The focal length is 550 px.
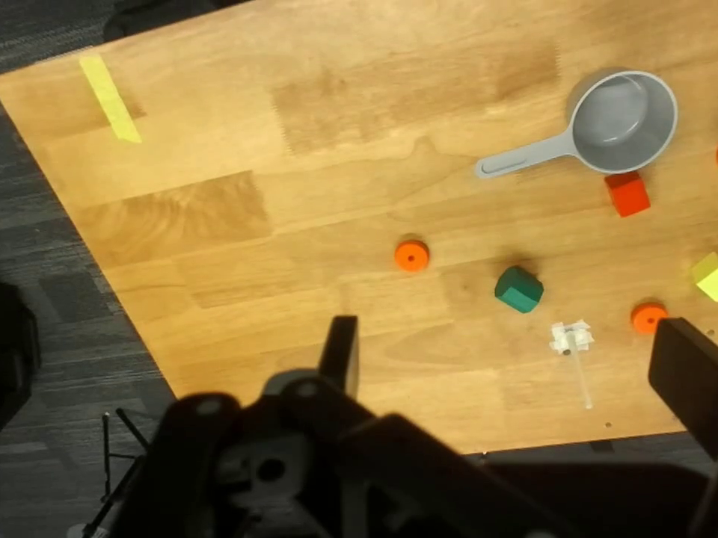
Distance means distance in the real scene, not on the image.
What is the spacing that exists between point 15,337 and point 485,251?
1536 millimetres

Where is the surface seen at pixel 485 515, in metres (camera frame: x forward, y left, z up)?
(0.072, -0.017, -0.033)

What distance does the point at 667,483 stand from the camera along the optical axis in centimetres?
8.7

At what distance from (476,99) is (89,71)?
37.6 centimetres

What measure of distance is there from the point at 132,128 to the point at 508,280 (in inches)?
16.45

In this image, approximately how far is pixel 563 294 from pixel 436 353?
0.549 ft

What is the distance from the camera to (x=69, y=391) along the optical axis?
1834 millimetres

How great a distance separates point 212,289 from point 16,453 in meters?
1.827

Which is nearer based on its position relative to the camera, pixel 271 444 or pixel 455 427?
pixel 271 444

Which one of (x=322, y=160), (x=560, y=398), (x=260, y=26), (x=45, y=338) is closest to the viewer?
(x=260, y=26)

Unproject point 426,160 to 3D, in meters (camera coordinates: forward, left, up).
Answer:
(0.545, -0.068, 0.109)

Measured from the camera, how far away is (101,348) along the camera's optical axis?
1719 millimetres

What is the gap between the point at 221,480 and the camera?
9.7 centimetres

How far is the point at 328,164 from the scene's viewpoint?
56.4 cm

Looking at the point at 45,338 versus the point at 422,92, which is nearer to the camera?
the point at 422,92

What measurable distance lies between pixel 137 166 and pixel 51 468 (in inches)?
73.97

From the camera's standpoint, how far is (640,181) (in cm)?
48.8

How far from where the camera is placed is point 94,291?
161.3cm

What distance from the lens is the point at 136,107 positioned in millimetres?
568

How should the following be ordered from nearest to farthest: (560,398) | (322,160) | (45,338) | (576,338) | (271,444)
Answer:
1. (271,444)
2. (322,160)
3. (576,338)
4. (560,398)
5. (45,338)

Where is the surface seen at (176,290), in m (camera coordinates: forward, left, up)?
(0.672, 0.215, -0.025)

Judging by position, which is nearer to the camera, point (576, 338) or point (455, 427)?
point (576, 338)

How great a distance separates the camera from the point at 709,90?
47.2cm
